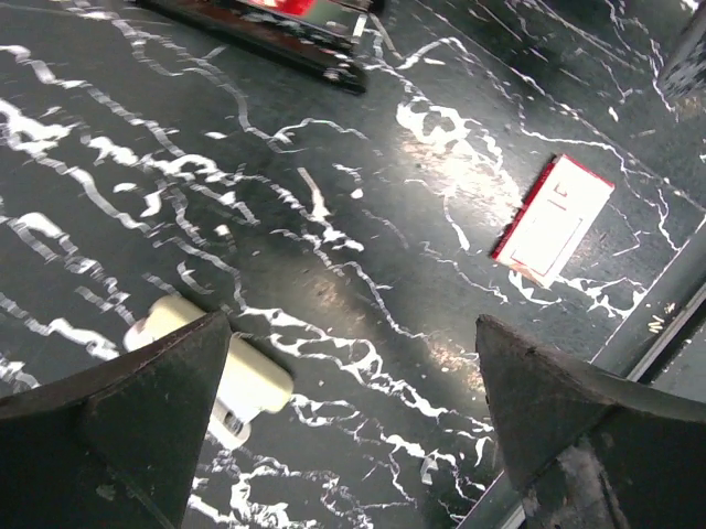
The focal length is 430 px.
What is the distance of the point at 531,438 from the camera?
4.03 inches

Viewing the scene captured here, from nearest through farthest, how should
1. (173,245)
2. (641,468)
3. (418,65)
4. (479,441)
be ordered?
(641,468) < (418,65) < (173,245) < (479,441)

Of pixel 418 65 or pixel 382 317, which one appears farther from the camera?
pixel 382 317

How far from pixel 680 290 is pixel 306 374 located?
26.7 cm

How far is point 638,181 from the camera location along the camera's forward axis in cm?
26.8

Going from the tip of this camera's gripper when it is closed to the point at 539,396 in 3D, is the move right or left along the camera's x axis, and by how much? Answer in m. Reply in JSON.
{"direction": "right", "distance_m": 0.044}

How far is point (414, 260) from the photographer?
28.1cm

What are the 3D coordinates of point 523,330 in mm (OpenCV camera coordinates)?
(114, 41, 288)

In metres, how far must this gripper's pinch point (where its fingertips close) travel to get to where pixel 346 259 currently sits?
0.134

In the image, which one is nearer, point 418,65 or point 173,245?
point 418,65

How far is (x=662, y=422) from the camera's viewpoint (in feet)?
0.199

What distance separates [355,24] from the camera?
0.232 m

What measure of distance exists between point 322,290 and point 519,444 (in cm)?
19.0

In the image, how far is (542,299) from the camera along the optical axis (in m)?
0.284

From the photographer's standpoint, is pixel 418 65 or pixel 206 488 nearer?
pixel 418 65

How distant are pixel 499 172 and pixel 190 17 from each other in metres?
0.206

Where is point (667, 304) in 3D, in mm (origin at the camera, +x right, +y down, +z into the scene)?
(221, 26, 300)

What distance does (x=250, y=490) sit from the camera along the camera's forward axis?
12.48 inches

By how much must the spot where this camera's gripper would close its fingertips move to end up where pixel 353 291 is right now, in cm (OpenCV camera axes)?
(0.1, -0.4, 13.6)

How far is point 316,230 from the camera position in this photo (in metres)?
0.278

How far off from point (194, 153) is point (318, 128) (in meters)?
0.080

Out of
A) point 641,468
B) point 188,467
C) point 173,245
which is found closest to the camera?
point 641,468

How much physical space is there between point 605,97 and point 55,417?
30.4 cm

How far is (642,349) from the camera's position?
0.307 m

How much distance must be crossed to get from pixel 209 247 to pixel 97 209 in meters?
0.076

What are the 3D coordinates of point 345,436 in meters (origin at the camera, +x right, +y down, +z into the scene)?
(-0.006, 0.121, 0.307)

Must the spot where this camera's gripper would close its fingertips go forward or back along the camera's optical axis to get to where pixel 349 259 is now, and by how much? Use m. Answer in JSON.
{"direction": "forward", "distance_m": 0.132}
